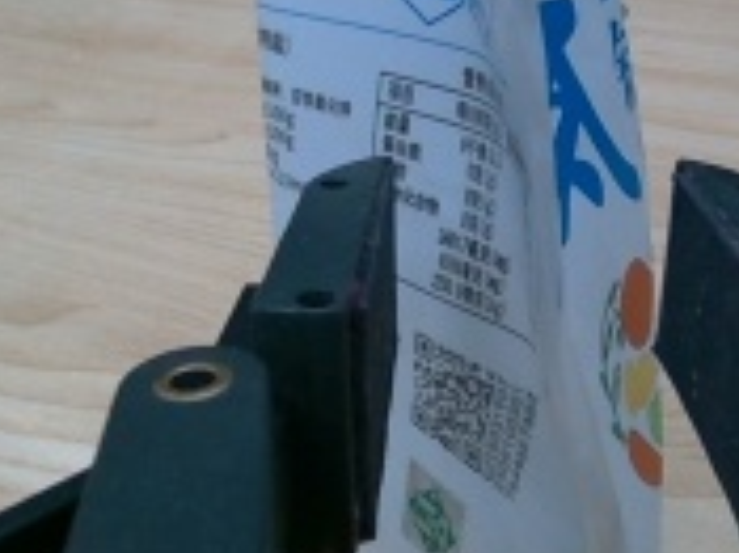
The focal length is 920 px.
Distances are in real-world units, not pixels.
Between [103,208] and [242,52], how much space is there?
0.389 ft

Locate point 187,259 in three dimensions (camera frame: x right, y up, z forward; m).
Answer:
(-0.053, 0.006, 0.279)

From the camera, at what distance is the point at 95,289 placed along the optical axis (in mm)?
272

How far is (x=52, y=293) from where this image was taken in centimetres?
27.2

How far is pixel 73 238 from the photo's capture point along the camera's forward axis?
29.2 centimetres

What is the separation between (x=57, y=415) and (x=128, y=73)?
0.195 m

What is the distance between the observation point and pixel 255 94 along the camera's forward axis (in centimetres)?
36.1

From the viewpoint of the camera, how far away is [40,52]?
0.409 metres

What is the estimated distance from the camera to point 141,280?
272mm

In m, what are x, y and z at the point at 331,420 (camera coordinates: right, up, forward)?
(-0.003, -0.011, 0.074)

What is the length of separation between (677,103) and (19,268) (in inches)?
9.08

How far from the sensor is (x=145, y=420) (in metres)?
0.067

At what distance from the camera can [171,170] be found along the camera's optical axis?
1.054 feet

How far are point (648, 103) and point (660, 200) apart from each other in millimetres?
63

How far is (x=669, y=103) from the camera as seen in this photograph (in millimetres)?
330

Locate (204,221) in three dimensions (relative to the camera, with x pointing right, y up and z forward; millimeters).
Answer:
(-51, 18, 294)
